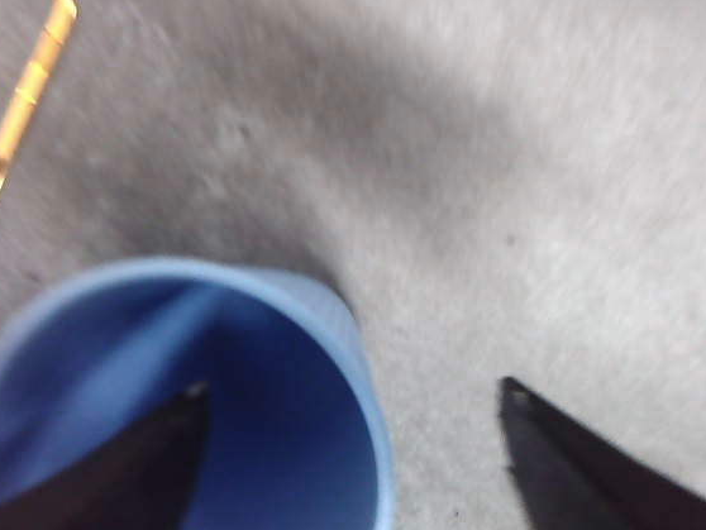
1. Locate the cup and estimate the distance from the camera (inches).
column 284, row 450, 6.7in
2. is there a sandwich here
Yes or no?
No.
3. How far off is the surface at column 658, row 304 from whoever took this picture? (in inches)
8.0in.
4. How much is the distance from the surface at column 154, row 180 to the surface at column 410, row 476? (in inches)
5.8in.
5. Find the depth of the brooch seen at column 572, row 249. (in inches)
I can't answer that: there isn't a brooch in the photo.
